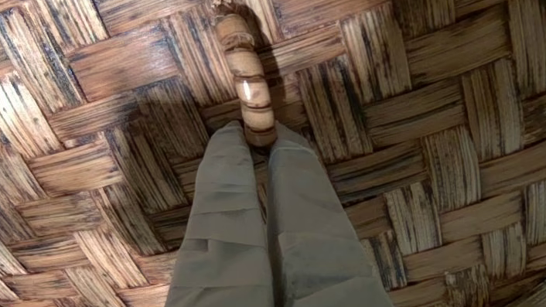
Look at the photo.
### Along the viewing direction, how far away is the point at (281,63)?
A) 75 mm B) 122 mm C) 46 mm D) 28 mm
B

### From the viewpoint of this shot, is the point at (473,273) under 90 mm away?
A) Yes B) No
B

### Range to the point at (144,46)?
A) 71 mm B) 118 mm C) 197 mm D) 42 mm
B

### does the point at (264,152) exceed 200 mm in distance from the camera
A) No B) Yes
A

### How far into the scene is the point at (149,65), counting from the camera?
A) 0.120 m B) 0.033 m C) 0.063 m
A

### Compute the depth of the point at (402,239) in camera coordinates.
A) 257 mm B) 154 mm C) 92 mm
B

